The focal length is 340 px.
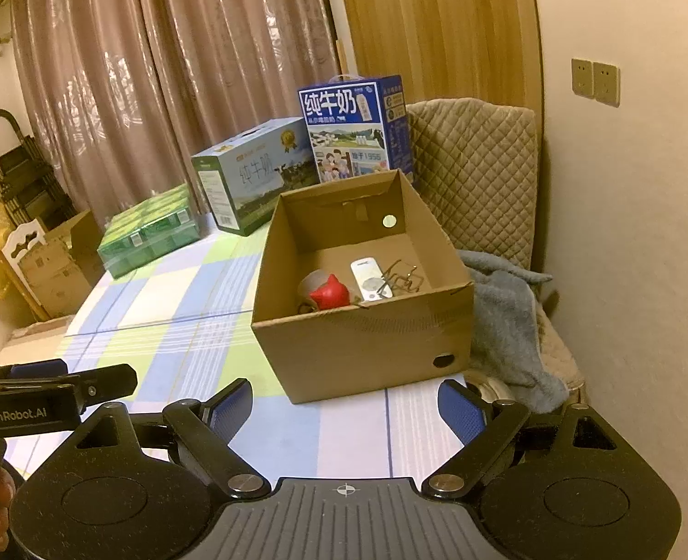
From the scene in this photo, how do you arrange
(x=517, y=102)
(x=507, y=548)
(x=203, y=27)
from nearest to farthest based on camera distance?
(x=507, y=548) → (x=517, y=102) → (x=203, y=27)

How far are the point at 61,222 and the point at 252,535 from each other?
233.6 centimetres

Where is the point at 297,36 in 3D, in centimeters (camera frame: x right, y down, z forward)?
(-21.3, -113.0, 129.0)

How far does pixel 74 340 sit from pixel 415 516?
2.653 ft

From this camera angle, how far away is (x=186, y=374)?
0.450 meters

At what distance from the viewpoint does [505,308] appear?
29.45 inches

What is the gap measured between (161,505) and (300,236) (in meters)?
0.594

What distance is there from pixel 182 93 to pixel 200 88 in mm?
94

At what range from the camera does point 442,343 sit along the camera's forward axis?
1.106ft

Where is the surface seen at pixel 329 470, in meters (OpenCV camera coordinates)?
(-0.015, 0.190, 0.307)

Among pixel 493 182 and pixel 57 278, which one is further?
pixel 57 278

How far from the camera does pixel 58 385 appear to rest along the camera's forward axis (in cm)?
11.1

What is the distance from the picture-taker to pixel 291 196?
1.874ft

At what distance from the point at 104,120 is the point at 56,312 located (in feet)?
3.393

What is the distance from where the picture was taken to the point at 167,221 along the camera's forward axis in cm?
73.6

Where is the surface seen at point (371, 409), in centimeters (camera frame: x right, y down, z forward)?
(3.1, 14.2, 35.8)

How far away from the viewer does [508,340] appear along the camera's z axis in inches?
28.39

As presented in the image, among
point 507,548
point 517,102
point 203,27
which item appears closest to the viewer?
point 507,548

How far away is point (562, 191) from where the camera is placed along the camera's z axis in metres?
0.778

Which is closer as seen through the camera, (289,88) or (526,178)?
(526,178)

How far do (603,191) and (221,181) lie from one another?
852mm

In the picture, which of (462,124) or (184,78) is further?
(184,78)

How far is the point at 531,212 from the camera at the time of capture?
2.727ft
